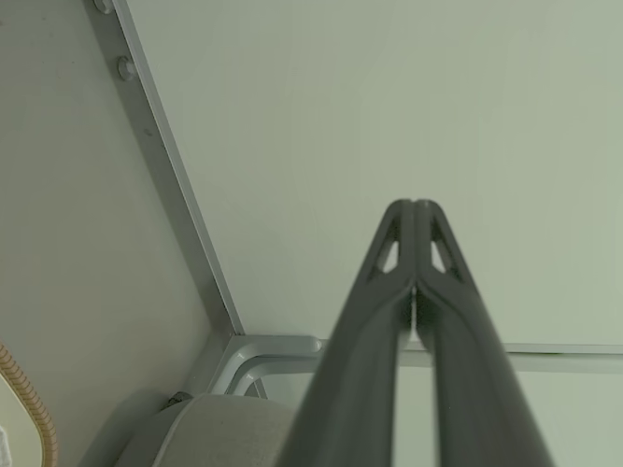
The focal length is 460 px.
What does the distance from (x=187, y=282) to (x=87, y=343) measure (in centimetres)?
24.3

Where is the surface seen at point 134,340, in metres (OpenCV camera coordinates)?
(-0.271, 0.165, 0.790)

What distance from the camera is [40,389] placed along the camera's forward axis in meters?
0.63

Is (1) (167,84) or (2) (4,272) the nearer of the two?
(2) (4,272)

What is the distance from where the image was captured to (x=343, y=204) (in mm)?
731

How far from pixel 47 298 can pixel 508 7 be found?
2.218 ft

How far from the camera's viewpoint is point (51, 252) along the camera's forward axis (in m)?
0.64

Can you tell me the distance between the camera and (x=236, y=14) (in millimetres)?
594

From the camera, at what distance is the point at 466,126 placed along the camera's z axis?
0.60 meters

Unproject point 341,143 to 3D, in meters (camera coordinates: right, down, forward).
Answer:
(0.045, -0.134, 0.668)

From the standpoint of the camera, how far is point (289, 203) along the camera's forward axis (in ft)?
2.48

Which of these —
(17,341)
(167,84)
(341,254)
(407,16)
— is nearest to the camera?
(407,16)

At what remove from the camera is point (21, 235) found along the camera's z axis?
595 mm

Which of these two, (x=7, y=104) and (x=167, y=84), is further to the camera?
(x=167, y=84)

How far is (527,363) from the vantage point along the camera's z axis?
2.770ft

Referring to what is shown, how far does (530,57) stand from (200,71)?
451mm

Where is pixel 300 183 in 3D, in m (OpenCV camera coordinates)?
(-0.016, -0.080, 0.729)

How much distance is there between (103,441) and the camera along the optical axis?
0.73 metres

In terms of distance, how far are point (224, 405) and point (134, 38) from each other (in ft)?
1.87

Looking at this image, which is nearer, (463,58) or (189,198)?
(463,58)

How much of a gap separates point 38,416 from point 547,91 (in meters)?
0.65

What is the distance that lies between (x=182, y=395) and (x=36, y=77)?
1.921 feet

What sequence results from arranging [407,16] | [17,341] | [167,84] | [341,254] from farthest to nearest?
[341,254], [167,84], [17,341], [407,16]
